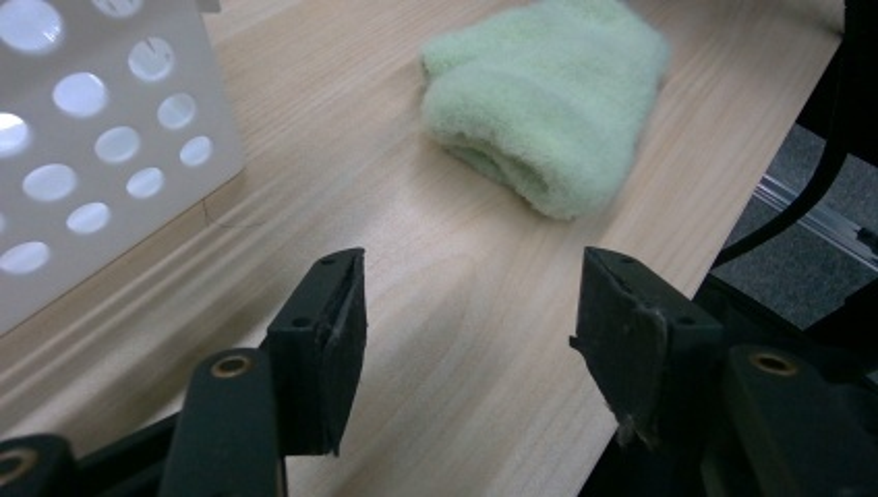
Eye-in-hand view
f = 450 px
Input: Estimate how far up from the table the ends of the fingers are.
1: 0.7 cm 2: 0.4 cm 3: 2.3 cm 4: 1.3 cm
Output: 3
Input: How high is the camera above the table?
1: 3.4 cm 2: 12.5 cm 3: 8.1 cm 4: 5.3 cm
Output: 2
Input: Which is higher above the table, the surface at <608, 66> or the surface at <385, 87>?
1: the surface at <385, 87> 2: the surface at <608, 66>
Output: 2
